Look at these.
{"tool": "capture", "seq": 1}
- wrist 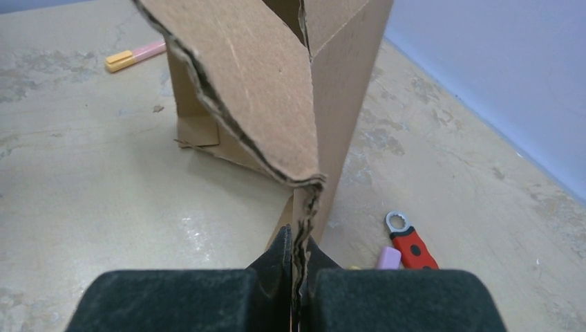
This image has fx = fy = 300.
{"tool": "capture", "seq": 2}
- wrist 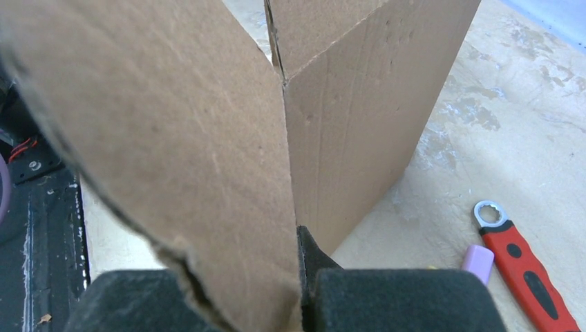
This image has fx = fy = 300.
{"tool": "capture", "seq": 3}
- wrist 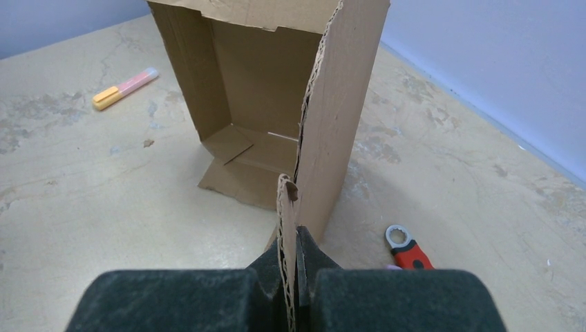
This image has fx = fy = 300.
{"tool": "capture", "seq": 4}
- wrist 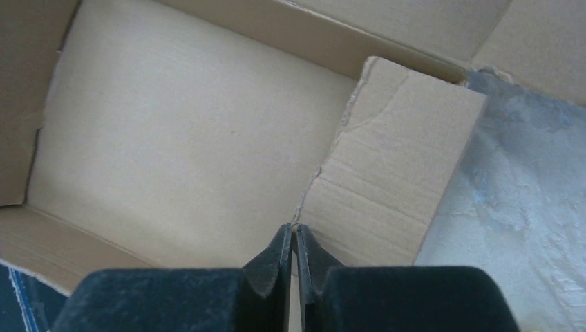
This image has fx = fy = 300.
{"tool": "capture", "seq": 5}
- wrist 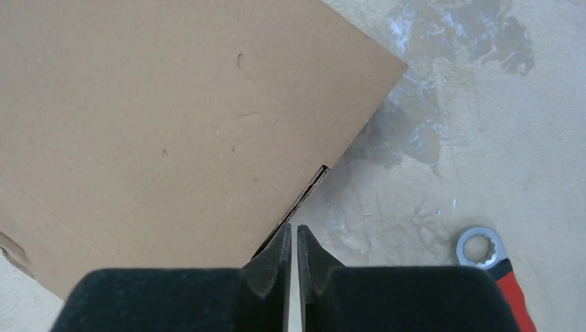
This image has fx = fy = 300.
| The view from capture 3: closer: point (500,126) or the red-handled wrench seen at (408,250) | the red-handled wrench seen at (408,250) |
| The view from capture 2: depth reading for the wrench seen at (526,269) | 277 mm |
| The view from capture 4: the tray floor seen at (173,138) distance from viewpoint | 219 mm |
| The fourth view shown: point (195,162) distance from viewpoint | 218 mm |
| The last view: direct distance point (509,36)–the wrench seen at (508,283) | 162 mm |
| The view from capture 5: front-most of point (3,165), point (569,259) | point (3,165) |
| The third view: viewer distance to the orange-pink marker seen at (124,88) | 506 mm |
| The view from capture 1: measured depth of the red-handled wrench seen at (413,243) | 362 mm |
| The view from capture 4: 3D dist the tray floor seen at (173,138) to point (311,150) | 101 mm |
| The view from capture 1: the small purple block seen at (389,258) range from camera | 347 mm |
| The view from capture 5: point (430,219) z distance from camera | 206 mm |
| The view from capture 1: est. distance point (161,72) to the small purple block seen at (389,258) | 456 mm |
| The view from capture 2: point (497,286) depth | 287 mm |
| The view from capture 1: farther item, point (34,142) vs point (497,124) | point (497,124) |
